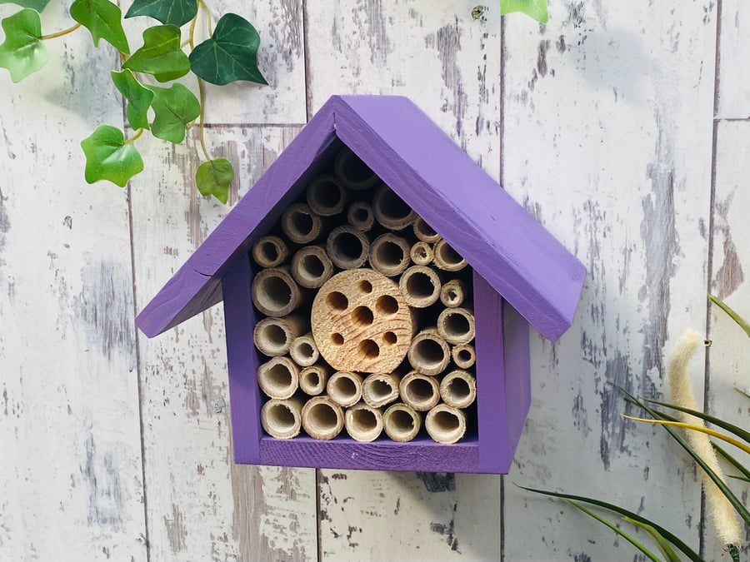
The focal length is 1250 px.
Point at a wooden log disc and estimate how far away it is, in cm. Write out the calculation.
Location: (362, 322)
Endpoints: (333, 276), (391, 371)
Apparent size = √((391 − 333)² + (371 − 276)²) = 111 px
True size ≈ 4.6 cm
Depth = focal length × true size ÷ apparent size = 1250 × 4.6 ÷ 111 = 51.8 cm
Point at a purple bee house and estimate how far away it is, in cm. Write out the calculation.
Location: (456, 216)
Endpoints: (192, 256), (576, 305)
Apparent size = √((576 − 192)² + (305 − 256)²) = 387 px
True size ≈ 15.8 cm
Depth = focal length × true size ÷ apparent size = 1250 × 15.8 ÷ 387 = 51.0 cm
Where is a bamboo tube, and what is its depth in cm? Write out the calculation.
Location: (276, 292)
Endpoints: (252, 280), (299, 305)
Apparent size = √((299 − 252)² + (305 − 280)²) = 53 px
True size ≈ 2.2 cm
Depth = focal length × true size ÷ apparent size = 1250 × 2.2 ÷ 53 = 51.9 cm
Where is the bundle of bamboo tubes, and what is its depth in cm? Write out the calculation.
Location: (361, 317)
Endpoints: (323, 170), (393, 440)
Apparent size = √((393 − 323)² + (440 − 170)²) = 279 px
True size ≈ 11.7 cm
Depth = focal length × true size ÷ apparent size = 1250 × 11.7 ÷ 279 = 52.4 cm
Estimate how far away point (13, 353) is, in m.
0.67
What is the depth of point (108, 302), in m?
0.66
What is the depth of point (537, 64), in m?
0.60
